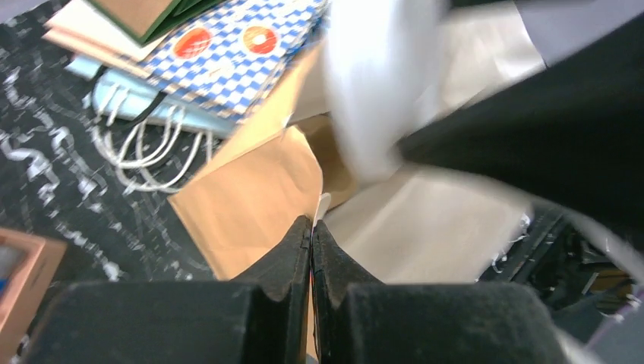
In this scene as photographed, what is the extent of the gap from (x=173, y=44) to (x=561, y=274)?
0.60 meters

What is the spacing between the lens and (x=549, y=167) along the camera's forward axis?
0.279 feet

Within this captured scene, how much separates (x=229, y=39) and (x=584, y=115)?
15.61 inches

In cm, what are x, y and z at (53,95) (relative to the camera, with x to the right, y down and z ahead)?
(-33.6, -11.5, 41.4)

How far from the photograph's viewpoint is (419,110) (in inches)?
4.31

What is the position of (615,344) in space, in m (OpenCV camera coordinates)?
(0.420, 0.224, 0.456)

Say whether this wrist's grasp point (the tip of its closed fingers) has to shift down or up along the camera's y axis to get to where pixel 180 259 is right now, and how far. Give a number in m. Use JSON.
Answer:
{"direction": "down", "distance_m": 0.071}

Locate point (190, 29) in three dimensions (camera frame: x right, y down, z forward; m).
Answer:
(-0.152, -0.189, 0.393)

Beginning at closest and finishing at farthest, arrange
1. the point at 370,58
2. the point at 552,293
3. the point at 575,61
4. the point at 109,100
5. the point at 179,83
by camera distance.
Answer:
the point at 575,61
the point at 370,58
the point at 179,83
the point at 109,100
the point at 552,293

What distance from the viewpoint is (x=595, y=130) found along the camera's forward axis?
70 mm

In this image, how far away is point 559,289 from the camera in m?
0.46

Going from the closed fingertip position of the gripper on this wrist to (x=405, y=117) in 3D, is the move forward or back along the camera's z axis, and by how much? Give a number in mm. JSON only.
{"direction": "back", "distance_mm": 42}

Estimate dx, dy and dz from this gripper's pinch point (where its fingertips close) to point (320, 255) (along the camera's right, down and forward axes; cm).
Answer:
(0.4, 0.3, -5.2)

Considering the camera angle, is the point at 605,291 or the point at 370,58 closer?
the point at 370,58

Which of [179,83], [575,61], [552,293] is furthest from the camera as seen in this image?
[552,293]

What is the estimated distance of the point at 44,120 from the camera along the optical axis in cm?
40.3

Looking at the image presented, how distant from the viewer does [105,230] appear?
383 millimetres

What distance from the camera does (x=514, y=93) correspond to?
7.6 centimetres

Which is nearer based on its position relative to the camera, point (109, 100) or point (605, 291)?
point (109, 100)

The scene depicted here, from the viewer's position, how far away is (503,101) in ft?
0.26

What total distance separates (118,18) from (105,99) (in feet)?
0.32

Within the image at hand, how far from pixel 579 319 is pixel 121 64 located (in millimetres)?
686

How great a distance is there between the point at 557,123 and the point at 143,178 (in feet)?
1.40

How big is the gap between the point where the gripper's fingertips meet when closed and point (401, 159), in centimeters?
5.5

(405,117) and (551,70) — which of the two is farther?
(405,117)

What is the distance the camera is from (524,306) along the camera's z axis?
0.03m

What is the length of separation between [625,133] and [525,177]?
2.7 centimetres
